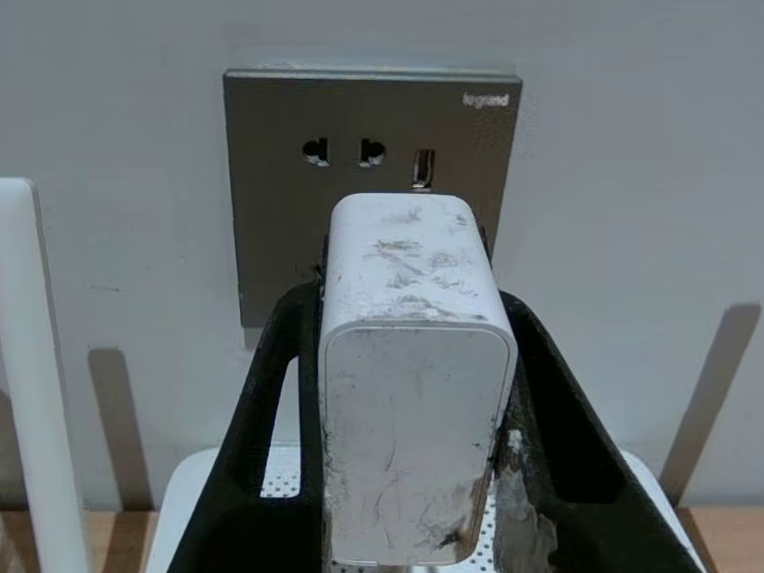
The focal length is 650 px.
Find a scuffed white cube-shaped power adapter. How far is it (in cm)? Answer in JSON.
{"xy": [417, 383], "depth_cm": 9.8}
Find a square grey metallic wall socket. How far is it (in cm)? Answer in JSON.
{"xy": [368, 135], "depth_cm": 18.9}
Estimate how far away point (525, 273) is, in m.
0.227
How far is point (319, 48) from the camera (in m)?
0.184
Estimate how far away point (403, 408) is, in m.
0.101
